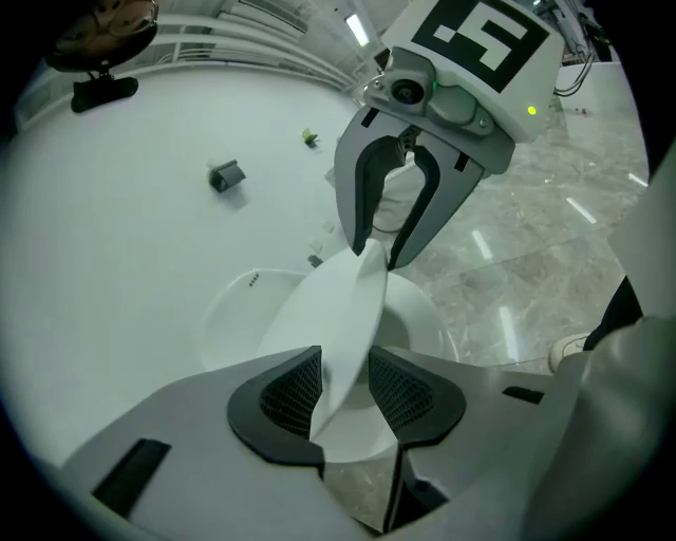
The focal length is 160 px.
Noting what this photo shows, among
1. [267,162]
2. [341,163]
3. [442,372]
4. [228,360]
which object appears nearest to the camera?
[442,372]

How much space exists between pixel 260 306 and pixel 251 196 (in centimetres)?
76.3

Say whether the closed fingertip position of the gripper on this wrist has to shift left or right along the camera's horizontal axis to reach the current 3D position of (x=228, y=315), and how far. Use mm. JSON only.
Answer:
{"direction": "left", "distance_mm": 339}

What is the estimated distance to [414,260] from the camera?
2.880 ft

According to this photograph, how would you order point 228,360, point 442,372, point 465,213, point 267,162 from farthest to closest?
point 267,162
point 465,213
point 228,360
point 442,372

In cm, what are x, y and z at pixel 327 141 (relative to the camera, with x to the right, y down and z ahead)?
(-18.4, -165.2, 174.2)

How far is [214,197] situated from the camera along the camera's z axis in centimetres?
69.1

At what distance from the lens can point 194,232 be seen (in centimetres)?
59.4

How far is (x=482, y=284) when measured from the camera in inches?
20.58

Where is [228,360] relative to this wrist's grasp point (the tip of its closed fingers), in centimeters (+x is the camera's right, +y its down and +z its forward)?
(-30.4, 18.8, 22.2)

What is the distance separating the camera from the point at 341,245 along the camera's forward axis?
4.479 feet

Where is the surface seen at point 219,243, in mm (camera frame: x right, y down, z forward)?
(-611, -124, 675)

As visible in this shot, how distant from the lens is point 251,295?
18.04 inches

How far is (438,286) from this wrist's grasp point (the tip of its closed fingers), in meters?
0.704

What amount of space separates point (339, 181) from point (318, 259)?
76.9 centimetres

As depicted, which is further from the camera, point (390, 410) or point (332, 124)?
point (332, 124)

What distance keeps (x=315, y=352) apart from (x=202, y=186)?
1050mm

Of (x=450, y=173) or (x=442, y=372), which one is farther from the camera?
(x=450, y=173)

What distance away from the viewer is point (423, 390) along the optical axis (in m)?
0.051

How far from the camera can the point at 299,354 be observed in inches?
3.11

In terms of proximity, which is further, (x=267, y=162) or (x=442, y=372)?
(x=267, y=162)

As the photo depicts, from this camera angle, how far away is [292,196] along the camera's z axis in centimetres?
110.0

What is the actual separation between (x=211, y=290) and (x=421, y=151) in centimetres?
84.9

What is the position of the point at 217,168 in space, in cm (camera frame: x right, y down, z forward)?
(-65.3, -52.3, 62.6)

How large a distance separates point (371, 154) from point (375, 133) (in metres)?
0.016

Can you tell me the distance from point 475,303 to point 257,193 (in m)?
1.274

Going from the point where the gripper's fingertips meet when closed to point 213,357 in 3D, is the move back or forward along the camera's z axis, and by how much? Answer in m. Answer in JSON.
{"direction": "forward", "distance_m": 0.209}
